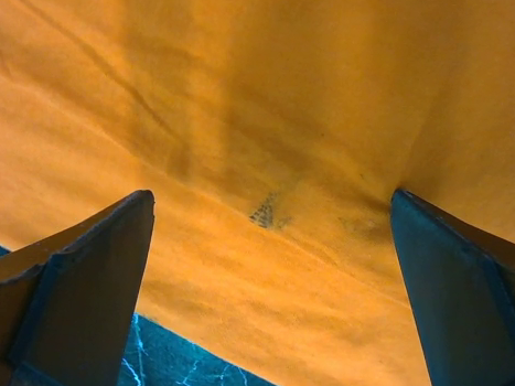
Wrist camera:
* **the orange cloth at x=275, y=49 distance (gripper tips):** 5.1 centimetres
